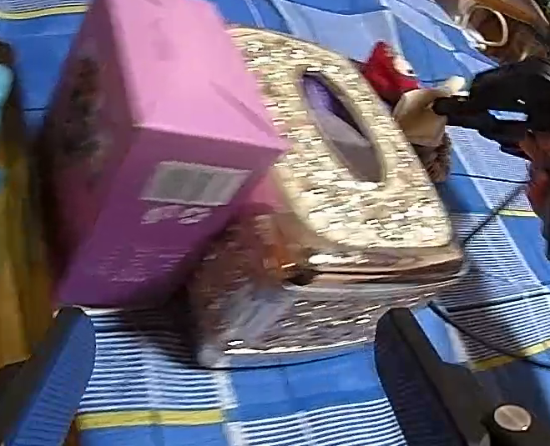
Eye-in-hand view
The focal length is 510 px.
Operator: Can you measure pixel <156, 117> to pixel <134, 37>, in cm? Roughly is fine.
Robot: about 4 centimeters
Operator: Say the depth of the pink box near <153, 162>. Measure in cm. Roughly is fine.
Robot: about 17 centimeters
